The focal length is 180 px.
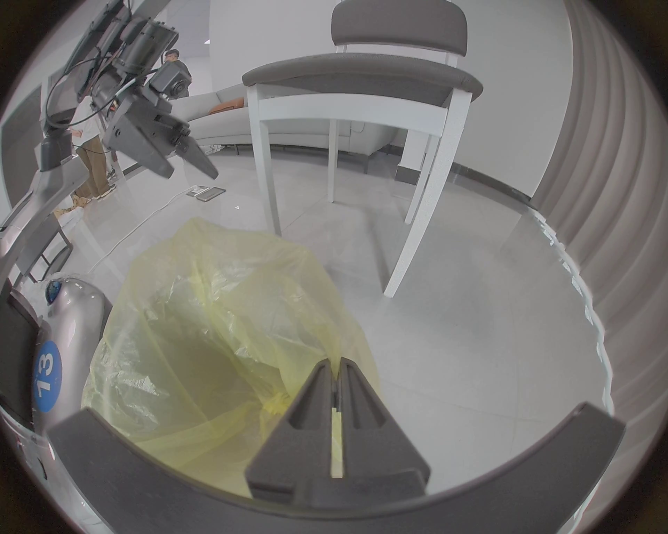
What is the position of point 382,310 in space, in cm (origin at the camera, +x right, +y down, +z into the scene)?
(11.5, 10.1, 41.1)

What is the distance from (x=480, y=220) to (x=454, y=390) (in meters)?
0.860

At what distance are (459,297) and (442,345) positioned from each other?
0.169 metres

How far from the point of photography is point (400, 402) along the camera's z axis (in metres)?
0.273

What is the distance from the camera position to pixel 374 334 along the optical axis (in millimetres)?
369

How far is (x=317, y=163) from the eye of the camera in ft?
3.806

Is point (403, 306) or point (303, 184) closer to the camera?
point (403, 306)

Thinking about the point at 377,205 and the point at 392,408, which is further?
the point at 377,205

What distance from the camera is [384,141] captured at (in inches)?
41.58

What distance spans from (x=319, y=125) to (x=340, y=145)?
173 mm

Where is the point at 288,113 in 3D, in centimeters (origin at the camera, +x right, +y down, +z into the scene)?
(-7.6, -25.7, 24.0)

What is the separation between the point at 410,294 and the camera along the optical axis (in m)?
0.444

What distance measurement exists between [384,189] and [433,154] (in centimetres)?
42.8

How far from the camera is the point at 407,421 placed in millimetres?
248

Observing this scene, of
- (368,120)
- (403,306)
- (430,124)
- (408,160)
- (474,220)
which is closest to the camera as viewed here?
(430,124)

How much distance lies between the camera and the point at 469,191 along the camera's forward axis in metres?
1.054

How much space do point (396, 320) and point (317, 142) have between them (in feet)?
3.703

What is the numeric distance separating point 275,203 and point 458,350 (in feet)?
1.832

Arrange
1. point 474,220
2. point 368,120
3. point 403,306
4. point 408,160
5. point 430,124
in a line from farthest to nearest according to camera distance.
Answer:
point 408,160, point 474,220, point 403,306, point 368,120, point 430,124

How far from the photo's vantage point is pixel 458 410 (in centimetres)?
25.0

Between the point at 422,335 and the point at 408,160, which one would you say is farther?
the point at 408,160

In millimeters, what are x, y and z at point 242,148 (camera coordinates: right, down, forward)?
(-928, -1203, 1506)

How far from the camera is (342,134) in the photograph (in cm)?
89.8
